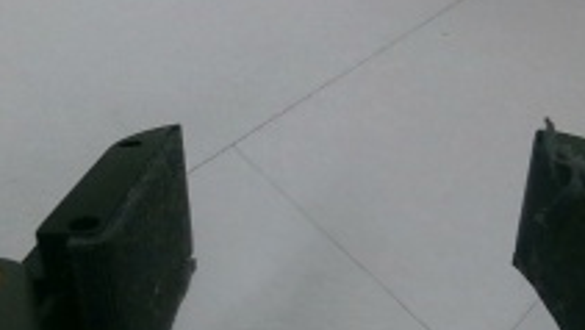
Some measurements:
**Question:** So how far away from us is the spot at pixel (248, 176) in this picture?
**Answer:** about 174 mm

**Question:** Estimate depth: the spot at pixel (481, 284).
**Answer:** about 162 mm

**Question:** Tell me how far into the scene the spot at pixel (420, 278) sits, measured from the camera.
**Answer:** about 161 mm

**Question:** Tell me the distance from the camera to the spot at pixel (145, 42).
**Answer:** about 201 mm

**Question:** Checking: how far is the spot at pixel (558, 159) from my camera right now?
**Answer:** about 97 mm

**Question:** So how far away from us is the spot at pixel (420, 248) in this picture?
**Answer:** about 167 mm

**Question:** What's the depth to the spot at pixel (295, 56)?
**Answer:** about 207 mm

